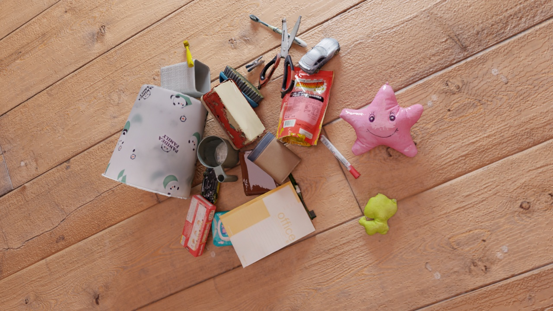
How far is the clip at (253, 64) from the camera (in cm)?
108.2
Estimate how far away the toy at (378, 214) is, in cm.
96.3
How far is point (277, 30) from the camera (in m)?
1.065
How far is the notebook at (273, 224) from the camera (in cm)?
101.2
